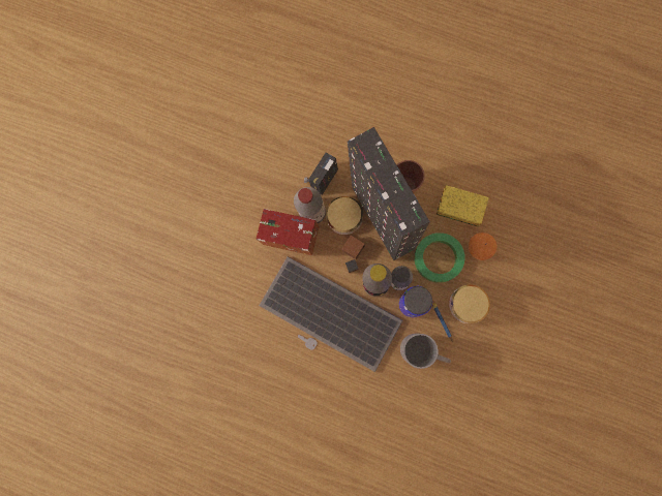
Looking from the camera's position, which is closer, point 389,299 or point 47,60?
point 389,299

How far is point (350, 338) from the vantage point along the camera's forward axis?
3.768 ft

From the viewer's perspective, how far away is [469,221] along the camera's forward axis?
116.3 centimetres

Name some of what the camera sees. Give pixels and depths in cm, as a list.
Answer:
- bottle (401, 278): 106.3 cm
- can (344, 215): 117.3 cm

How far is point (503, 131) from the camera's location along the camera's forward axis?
1.215m

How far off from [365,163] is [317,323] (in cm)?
41.3

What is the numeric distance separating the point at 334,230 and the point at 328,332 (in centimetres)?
23.1

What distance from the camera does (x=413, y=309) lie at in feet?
3.321

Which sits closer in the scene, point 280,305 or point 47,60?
point 280,305

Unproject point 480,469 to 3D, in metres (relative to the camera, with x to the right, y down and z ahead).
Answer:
(0.322, 0.477, 1.097)

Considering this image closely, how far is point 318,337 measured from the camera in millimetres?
1154

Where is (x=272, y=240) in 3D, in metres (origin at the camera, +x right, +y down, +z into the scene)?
(-0.126, -0.016, 1.128)

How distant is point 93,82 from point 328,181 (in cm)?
65.2

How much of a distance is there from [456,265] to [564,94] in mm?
497

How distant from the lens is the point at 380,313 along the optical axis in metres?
1.149

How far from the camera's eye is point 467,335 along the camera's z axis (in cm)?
114.5

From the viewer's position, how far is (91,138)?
1.285m
